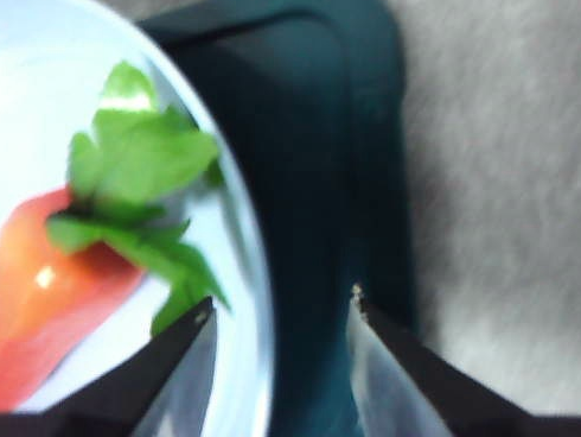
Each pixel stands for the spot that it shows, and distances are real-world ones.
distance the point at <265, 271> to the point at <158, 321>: 3.1 cm
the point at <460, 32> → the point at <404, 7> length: 1.6 cm
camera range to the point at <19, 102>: 19.4 cm
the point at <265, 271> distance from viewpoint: 13.2 cm
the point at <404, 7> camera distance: 13.9 cm
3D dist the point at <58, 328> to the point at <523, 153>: 14.1 cm
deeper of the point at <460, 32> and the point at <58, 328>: the point at <58, 328>
